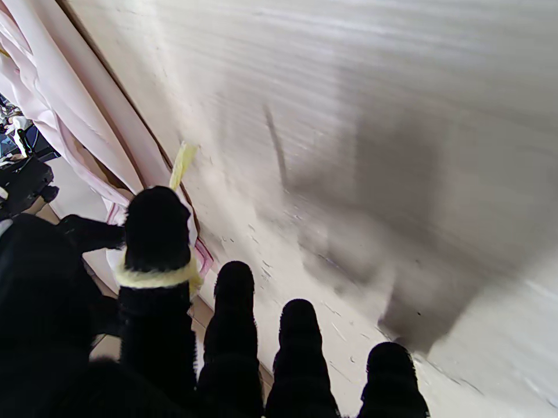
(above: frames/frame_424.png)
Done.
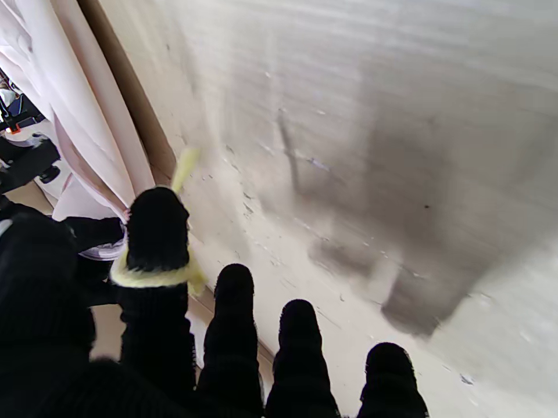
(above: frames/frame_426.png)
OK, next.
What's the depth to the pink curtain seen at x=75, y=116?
Roughly 0.214 m.
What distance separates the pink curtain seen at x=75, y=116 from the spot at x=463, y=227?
About 0.241 m.
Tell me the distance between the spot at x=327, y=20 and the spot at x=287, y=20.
Around 0.016 m, point to point.
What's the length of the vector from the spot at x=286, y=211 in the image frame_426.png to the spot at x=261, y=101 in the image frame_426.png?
About 0.064 m apart.
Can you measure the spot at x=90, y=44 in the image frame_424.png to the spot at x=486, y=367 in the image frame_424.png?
The distance is about 0.320 m.
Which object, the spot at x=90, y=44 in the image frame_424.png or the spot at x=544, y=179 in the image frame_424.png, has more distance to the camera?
Farther: the spot at x=90, y=44 in the image frame_424.png
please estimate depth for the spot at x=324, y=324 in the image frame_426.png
It's roughly 0.241 m from the lens.
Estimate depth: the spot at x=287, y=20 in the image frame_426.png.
The spot at x=287, y=20 in the image frame_426.png sits about 0.102 m away.
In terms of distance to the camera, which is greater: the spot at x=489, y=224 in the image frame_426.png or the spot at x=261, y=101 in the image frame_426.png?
That would be the spot at x=261, y=101 in the image frame_426.png.
